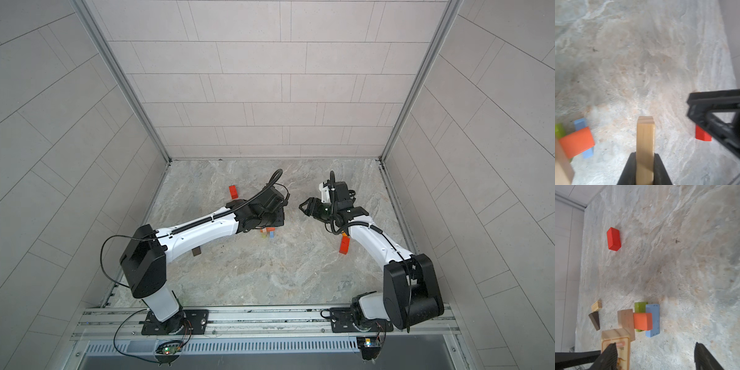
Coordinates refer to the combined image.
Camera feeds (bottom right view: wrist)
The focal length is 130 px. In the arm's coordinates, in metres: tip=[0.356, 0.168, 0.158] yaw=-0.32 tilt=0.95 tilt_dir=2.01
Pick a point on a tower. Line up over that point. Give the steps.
Tower: pixel (641, 319)
Spot straight below the gripper: (717, 324)
Gap right in the picture ~ -0.126 m
Gap up in the picture ~ 0.000 m
Picture right, in the arm's axes = (cos(yaw), sin(yaw)) = (cos(-0.32), sin(-0.32)) = (0.949, -0.315)
Picture up, in the arm's axes = (-sin(yaw), cos(yaw)) = (0.315, 0.949)
Move = gap right * picture right + gap up * picture up = -0.126 * (0.949, -0.315) + 0.000 * (0.315, 0.949) = (-0.120, 0.040) m
New position = tip + move = (0.356, 0.168) + (-0.120, 0.040) = (0.236, 0.208) m
Distance to move = sqrt((-0.120)**2 + 0.040**2) = 0.126 m
Lined up before moving (within 0.02 m)? 0.126 >= 0.02, so no
